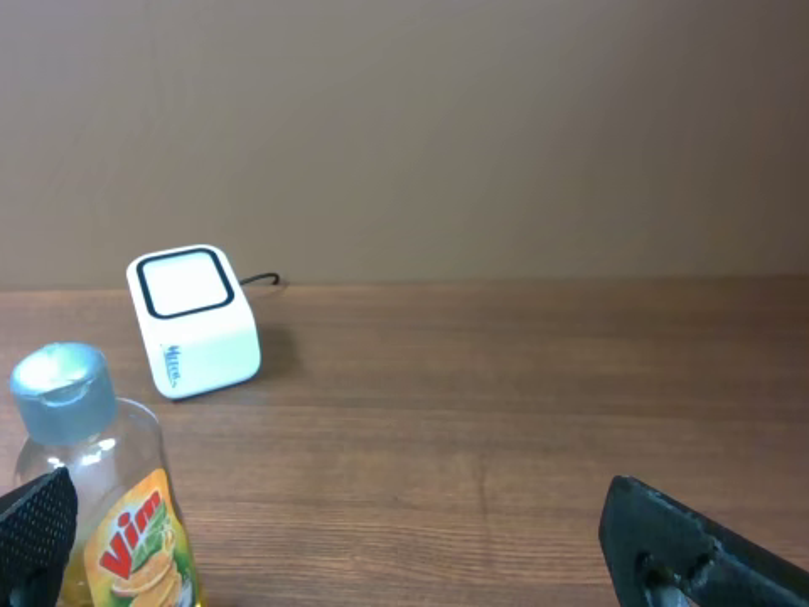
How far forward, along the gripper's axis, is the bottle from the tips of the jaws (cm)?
8.2
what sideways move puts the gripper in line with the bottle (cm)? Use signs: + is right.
-8.5
